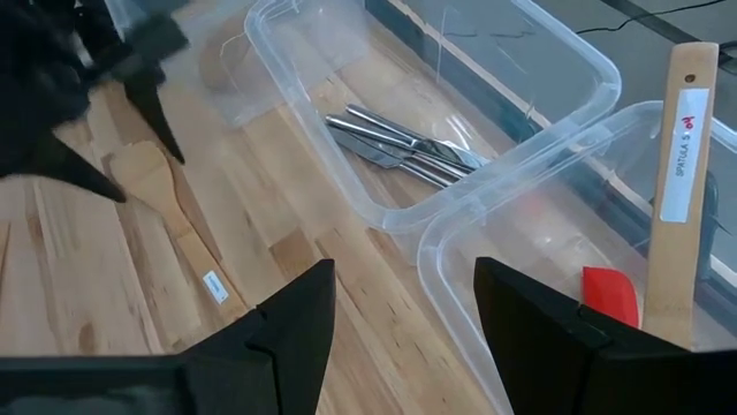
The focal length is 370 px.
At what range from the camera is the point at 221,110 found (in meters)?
0.487

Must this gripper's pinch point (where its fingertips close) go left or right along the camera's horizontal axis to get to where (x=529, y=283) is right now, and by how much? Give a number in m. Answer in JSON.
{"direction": "right", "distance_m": 0.026}

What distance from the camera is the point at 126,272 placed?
1.310 ft

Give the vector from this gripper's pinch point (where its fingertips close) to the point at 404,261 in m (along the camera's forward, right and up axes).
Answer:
(0.247, 0.019, -0.032)

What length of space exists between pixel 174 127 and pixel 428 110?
33.0 cm

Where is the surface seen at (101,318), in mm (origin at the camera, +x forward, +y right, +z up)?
(379, -278, -113)

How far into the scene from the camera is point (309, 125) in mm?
263

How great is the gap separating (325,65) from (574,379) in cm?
49.3

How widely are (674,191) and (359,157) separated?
0.282 m

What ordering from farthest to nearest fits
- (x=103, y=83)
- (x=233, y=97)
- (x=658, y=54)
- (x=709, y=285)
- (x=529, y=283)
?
(x=658, y=54)
(x=233, y=97)
(x=709, y=285)
(x=103, y=83)
(x=529, y=283)

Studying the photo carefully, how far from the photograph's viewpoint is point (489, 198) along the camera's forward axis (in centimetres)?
21.3

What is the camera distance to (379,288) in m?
0.348

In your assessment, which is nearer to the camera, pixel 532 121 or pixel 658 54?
pixel 532 121

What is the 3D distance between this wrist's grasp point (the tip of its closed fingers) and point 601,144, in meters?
0.175

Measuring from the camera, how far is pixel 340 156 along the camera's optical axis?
0.811 ft

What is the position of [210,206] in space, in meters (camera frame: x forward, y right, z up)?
(0.420, -0.184, 0.001)

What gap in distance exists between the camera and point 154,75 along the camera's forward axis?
0.871ft

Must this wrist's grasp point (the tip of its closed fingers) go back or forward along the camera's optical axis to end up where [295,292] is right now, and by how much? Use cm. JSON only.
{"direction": "back", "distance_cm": 2.7}

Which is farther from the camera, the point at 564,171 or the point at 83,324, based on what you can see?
the point at 83,324

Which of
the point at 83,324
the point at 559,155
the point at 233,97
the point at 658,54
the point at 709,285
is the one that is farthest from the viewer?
the point at 658,54

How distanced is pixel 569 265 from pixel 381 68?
0.315 m

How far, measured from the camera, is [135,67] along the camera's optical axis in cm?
26.1

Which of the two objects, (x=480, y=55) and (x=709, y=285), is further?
(x=480, y=55)

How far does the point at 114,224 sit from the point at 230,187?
5.65 inches

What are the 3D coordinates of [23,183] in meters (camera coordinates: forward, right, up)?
(0.483, -0.456, 0.032)

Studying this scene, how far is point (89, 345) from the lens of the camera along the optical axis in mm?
368

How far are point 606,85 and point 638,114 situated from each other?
0.086 feet
